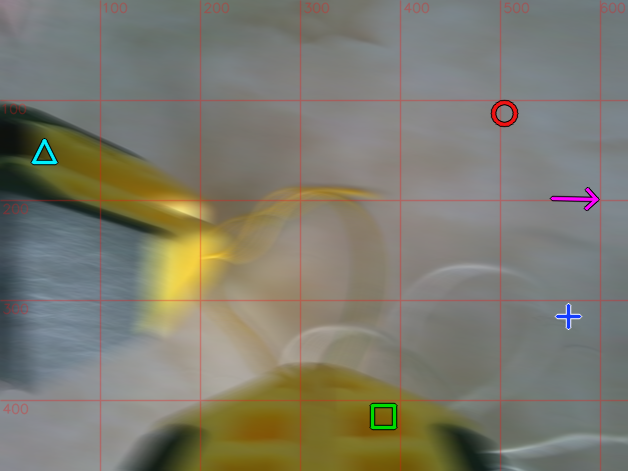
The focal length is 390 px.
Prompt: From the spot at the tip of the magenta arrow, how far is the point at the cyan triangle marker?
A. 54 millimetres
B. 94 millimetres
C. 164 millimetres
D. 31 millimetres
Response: C. 164 millimetres

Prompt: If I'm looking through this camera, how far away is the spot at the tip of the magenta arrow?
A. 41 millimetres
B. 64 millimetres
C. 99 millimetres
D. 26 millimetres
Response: C. 99 millimetres

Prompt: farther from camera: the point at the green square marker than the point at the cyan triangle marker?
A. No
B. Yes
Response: A. No

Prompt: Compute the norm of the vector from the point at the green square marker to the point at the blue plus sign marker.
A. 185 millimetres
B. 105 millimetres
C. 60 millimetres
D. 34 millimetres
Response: C. 60 millimetres

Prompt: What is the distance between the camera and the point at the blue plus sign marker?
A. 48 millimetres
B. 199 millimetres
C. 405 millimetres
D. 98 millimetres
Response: D. 98 millimetres

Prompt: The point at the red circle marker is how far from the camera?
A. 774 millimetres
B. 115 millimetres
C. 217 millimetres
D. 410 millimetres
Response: B. 115 millimetres

